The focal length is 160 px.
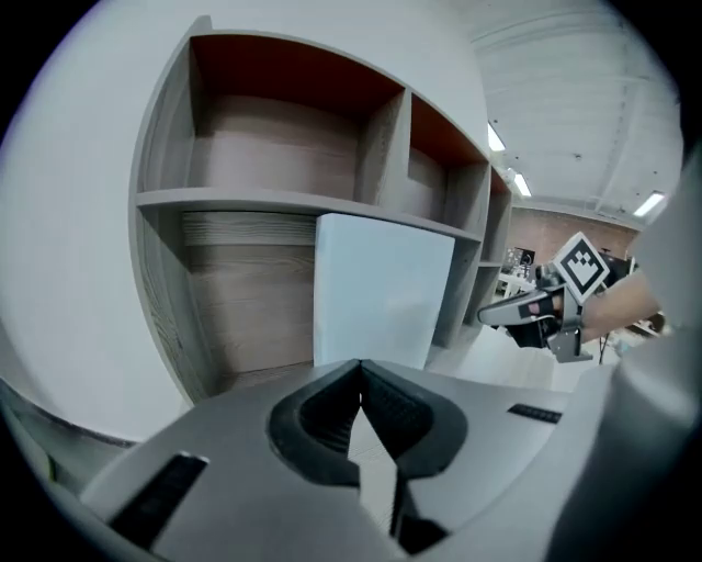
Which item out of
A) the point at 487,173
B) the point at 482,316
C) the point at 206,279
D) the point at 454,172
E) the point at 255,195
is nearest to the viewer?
the point at 255,195

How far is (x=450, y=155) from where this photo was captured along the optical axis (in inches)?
13.20

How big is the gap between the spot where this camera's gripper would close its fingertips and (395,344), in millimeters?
175

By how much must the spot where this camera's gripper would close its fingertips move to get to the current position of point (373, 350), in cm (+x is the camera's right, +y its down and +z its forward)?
(2.3, 5.6, 13.2)

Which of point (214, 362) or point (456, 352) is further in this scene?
point (456, 352)

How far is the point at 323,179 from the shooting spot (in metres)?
0.278

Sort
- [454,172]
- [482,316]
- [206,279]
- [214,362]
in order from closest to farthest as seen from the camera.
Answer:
[482,316], [206,279], [214,362], [454,172]

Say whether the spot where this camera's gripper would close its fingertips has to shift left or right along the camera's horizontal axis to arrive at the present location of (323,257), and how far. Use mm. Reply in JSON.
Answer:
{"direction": "left", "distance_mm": 41}

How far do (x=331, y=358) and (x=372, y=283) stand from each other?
4.47 inches

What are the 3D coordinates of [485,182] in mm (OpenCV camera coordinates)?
(343, -253, 328)

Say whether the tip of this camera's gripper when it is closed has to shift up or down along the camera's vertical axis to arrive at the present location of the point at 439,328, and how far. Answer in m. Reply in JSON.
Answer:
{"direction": "down", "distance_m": 0.107}

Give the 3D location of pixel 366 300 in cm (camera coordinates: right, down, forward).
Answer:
(1.7, 2.6, 20.9)

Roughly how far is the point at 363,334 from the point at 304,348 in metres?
0.210

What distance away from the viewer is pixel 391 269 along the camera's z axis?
215mm

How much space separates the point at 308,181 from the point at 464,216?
41.2 centimetres

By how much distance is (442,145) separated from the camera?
301 mm

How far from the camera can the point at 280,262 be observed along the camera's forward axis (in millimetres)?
288

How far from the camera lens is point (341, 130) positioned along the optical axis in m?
0.262

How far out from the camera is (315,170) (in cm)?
26.7

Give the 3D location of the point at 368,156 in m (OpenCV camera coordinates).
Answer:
(0.026, -0.225, 0.261)

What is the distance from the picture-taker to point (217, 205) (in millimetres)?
150

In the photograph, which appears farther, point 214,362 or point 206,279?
point 214,362

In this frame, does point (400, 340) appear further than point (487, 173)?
No

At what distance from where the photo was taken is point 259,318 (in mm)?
297

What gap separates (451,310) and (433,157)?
0.444 meters

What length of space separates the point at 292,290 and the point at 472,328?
69.1 centimetres

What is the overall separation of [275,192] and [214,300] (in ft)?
0.777
